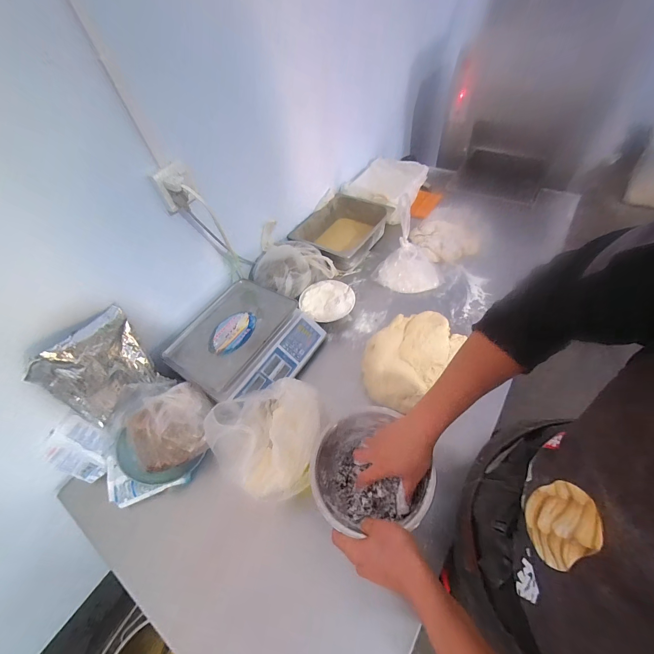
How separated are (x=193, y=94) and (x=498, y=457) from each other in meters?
1.336

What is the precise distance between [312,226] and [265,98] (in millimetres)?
481

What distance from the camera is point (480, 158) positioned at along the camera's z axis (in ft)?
4.781

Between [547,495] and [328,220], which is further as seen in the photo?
[328,220]

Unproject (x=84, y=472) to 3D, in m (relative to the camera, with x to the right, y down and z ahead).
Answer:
(-0.573, 0.343, 0.729)

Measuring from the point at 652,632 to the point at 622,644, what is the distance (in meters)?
0.024

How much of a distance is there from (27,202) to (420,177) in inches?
50.11

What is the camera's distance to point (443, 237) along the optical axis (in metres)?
1.118

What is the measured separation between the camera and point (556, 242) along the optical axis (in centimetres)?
111.3

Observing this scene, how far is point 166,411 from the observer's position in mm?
677

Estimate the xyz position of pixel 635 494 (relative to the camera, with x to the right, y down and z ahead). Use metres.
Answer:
(0.206, 0.112, 0.206)

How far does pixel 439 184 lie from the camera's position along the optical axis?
4.419 ft

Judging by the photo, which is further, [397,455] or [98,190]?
[98,190]

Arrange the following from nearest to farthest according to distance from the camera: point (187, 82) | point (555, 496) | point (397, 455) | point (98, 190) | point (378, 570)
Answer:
point (555, 496), point (378, 570), point (397, 455), point (98, 190), point (187, 82)

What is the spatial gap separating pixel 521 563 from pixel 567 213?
1276 millimetres

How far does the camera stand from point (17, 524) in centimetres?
104.5

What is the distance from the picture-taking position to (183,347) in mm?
835

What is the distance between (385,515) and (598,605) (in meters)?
0.334

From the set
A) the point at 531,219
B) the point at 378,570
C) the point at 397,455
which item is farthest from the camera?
the point at 531,219

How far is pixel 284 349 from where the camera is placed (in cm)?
84.5

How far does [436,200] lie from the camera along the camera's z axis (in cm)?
130.1

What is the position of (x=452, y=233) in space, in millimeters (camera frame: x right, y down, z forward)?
(462, -346, 1136)

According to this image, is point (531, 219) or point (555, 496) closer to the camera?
point (555, 496)
